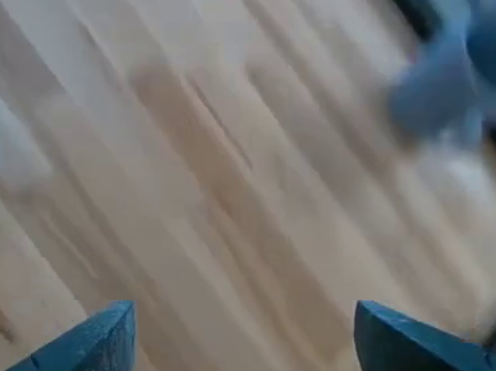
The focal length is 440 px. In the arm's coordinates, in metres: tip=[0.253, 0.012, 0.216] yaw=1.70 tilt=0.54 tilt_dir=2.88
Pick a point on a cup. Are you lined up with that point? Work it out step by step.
Cup: pixel (436, 91)
Going straight down, the gripper lands at: (154, 307)
Error right in the picture ≈ 0.219 m
Error up in the picture ≈ 0.175 m
Picture right, in the arm's axes = (cos(yaw), sin(yaw)) = (cos(1.70), sin(1.70)) = (-0.129, 0.992)
Picture up, in the arm's axes = (-sin(yaw), cos(yaw)) = (-0.992, -0.129)
Move = error right × picture right + error up × picture up = 0.219 × (-0.129, 0.992) + 0.175 × (-0.992, -0.129) = (-0.202, 0.195) m
Target = tip + move = (0.253, 0.012) + (-0.202, 0.195) = (0.051, 0.207) m
Distance to move = √((-0.202)² + 0.195²) = 0.281 m
Lined up (within 0.02 m)? 0.281 ≥ 0.02, so no
